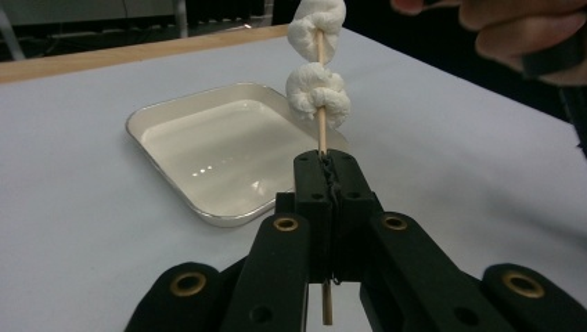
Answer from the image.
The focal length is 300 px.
(1) Please tell me the depth of the spot at (485, 101) as seen from the camera. [millimetres] Tell me briefly.
Solution: Around 431mm.
(2) Estimate how far the spot at (324, 278) lies from the white tray seen at (172, 115) in the physical scene. [millimetres] Tell me briefly.
Solution: 247mm or so.
(3) Depth estimate for the white tray seen at (172, 115), please. [millimetres] Tell me briefly.
Solution: Looks like 281mm.
(4) Give me the direct distance from the spot at (129, 174) to the spot at (79, 67). [millimetres] Tell me briefly.
Solution: I'd say 243mm.
